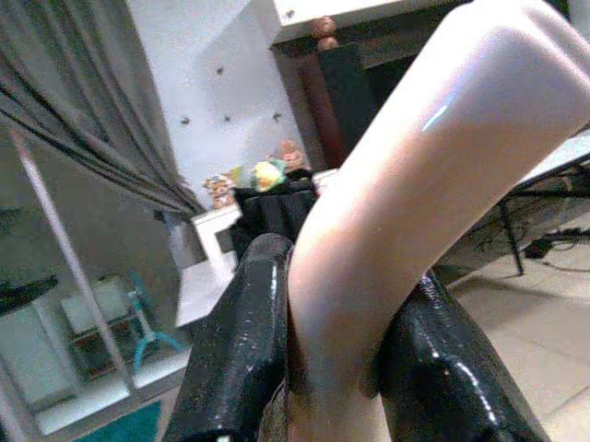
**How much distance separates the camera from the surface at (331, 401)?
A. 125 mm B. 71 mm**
B. 71 mm

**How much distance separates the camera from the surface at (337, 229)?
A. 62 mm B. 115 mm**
A. 62 mm

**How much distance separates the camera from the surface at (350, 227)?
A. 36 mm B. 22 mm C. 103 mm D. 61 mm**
D. 61 mm

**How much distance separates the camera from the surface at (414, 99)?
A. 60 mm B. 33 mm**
A. 60 mm

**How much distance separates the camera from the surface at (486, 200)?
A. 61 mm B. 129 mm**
A. 61 mm

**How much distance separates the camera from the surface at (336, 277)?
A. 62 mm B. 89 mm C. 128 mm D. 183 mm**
A. 62 mm

